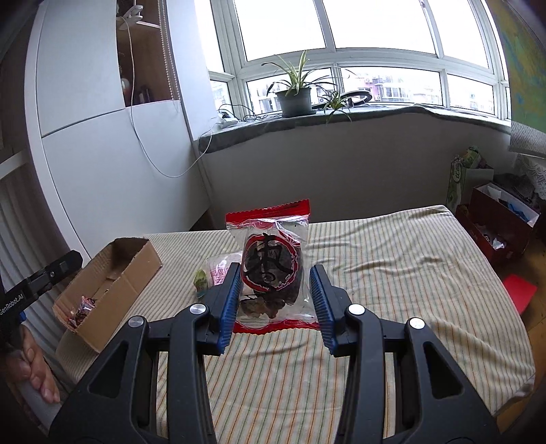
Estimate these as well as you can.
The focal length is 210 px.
far object the potted plant at 293,99 vs point 185,286	the potted plant at 293,99
shallower of the green packet at 200,278 and point 315,345	point 315,345
point 328,143 depth (from camera)	71.5 centimeters
